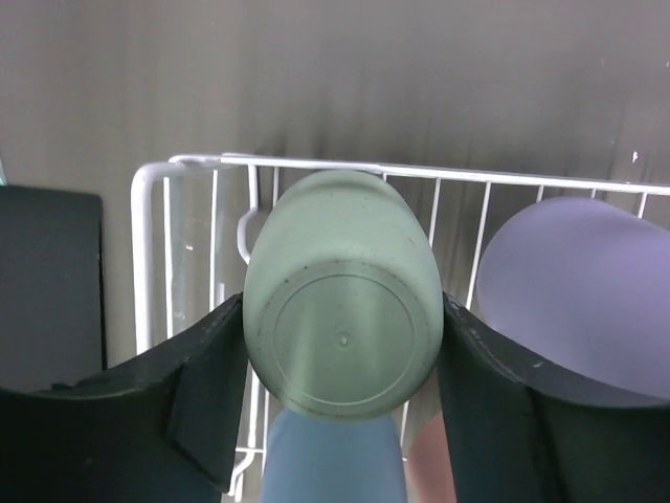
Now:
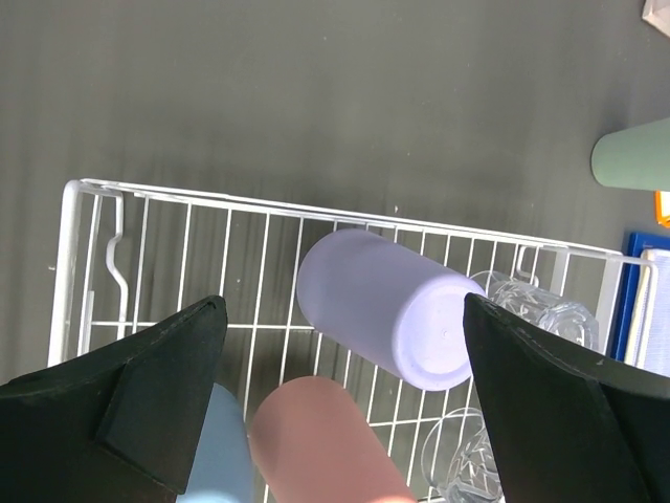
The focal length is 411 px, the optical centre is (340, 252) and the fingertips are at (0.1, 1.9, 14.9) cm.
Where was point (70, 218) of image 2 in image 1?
[142, 208]
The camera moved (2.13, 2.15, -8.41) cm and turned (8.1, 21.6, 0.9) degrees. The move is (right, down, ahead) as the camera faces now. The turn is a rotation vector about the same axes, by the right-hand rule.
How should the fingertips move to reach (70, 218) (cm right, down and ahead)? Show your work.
Same point in image 1: (142, 208)
Lens distortion: small
Corrected for the turn = (142, 208) rotated by (-8.1, -21.6, -0.9) degrees = (-104, 268)
Shift in x = -104 - 70 = -174 px
Pixels from centre = -104 - 340 = -444 px
Depth = (focal length * move right - pixels from centre * move ahead) / shift = (411 * 2.13 - (-444) * (-8.41)) / (-174) = (875.43 - 3734.04) / (-174) = -2858.61 / (-174) = 16.4 cm
Right of the camera = (x - centre x) * depth / focal length = (70 - 340) * 16.4 / 411 = -10.8 cm
Down from the camera = (y - centre y) * depth / focal length = (218 - 252) * 16.4 / 411 = -1.4 cm
From the fingertips = (right, down, depth) - fingertips = (-10.8, -1.4, 16.4) - (0.1, 1.9, 14.9) = (-10.9, -3.3, 1.5) cm
Is that point where the fingertips would close? no
